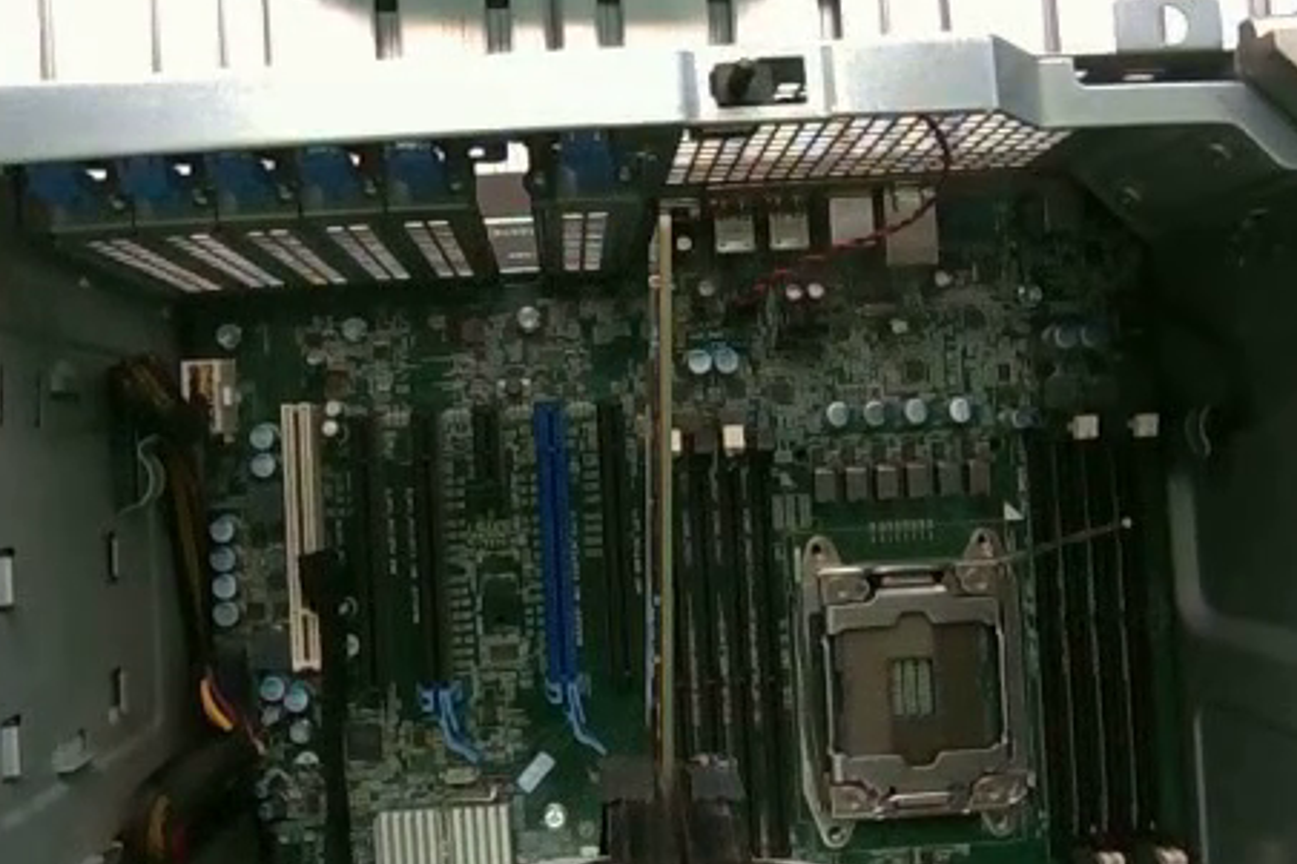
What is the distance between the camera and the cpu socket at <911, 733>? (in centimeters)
37.5 cm
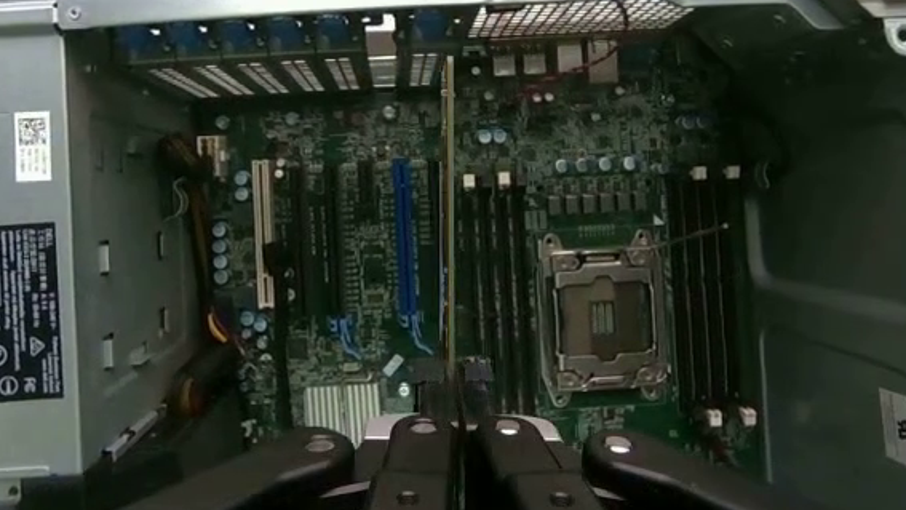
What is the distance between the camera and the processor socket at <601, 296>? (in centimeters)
37.7 cm
